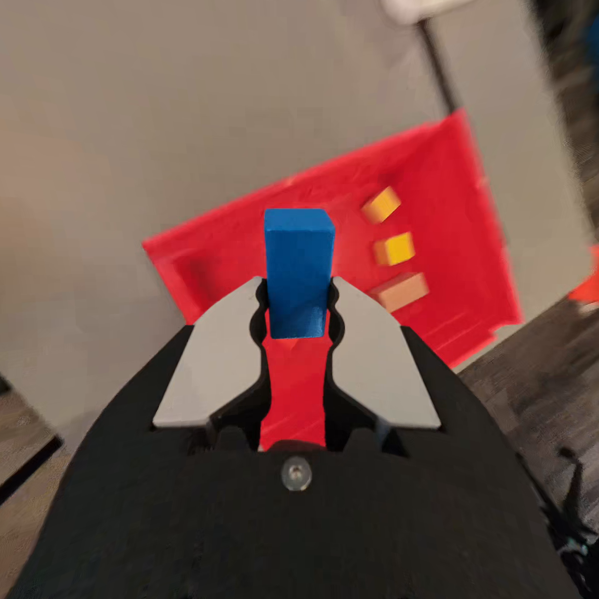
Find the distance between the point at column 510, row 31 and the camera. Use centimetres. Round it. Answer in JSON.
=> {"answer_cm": 33}
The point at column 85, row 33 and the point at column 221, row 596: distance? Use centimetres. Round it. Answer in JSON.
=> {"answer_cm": 39}
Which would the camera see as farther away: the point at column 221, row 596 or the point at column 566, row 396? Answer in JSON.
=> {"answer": "point at column 566, row 396"}
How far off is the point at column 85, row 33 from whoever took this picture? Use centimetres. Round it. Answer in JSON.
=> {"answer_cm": 23}
